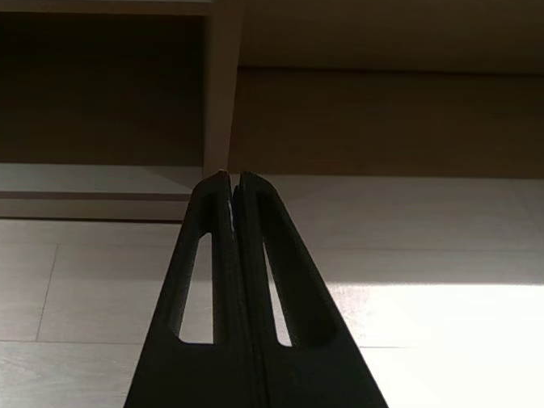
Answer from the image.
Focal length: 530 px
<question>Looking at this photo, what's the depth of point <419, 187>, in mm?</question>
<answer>About 1105 mm</answer>
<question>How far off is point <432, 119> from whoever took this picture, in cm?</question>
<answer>About 126.3 cm</answer>
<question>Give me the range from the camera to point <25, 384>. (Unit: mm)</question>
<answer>About 712 mm</answer>
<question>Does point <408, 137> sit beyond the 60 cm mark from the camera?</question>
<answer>Yes</answer>
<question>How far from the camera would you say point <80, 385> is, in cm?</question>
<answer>About 72.6 cm</answer>
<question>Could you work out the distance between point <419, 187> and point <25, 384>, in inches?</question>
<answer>About 31.9 in</answer>
